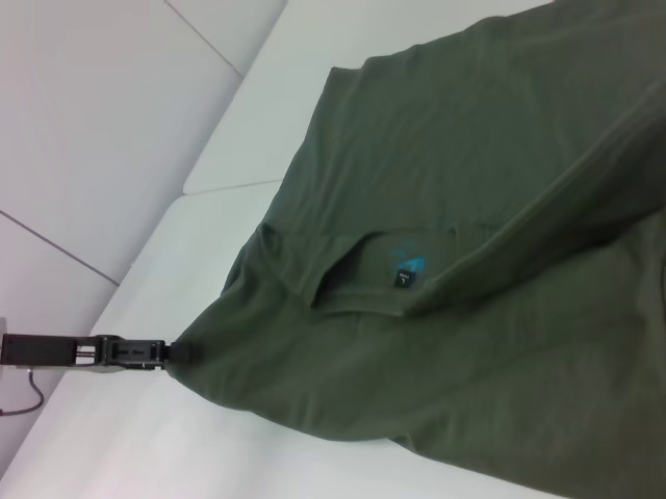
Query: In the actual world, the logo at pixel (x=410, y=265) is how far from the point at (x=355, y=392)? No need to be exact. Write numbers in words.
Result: four inches
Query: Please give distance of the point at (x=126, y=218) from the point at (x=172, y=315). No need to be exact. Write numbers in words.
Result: ten inches
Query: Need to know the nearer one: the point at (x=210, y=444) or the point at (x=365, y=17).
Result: the point at (x=210, y=444)
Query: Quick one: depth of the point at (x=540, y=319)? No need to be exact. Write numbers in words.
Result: fifteen inches
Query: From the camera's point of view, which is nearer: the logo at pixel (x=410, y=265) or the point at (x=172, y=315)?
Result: the logo at pixel (x=410, y=265)
